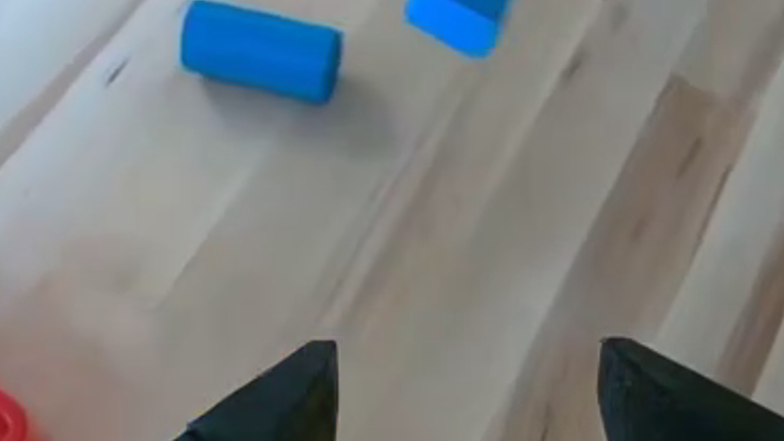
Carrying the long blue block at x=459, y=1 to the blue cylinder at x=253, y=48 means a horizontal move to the left in the frame.
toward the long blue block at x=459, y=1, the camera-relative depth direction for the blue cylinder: closer
